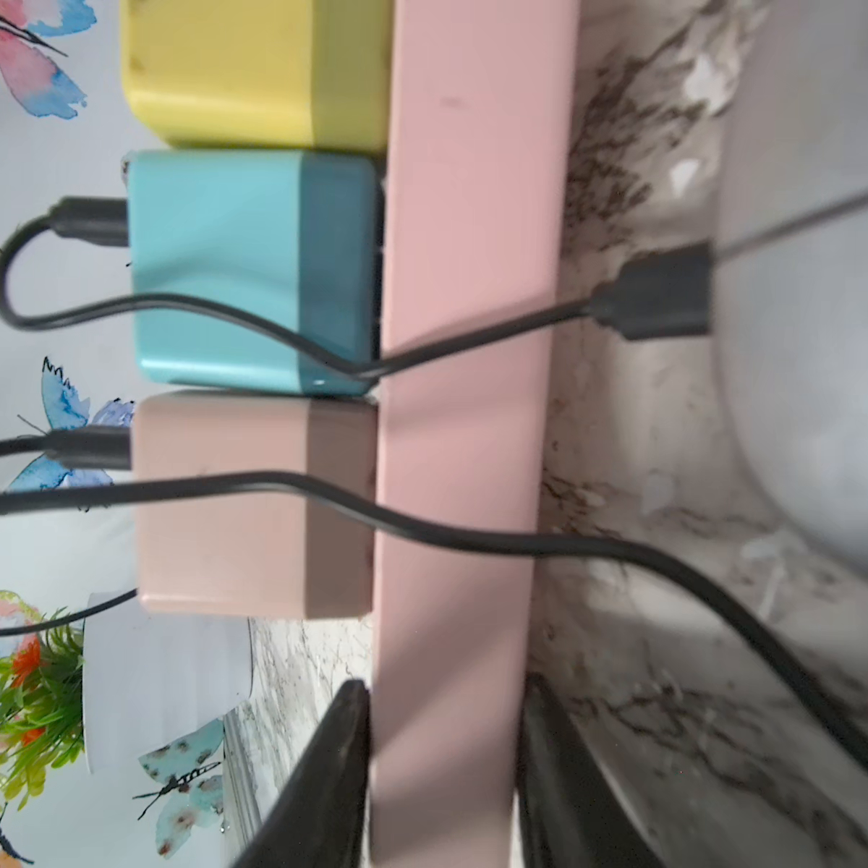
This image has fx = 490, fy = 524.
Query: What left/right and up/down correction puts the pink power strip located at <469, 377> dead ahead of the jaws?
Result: Roughly 0.5 cm to the right and 6.1 cm up.
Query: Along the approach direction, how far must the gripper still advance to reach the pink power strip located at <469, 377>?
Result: The pink power strip located at <469, 377>: 0.9 cm.
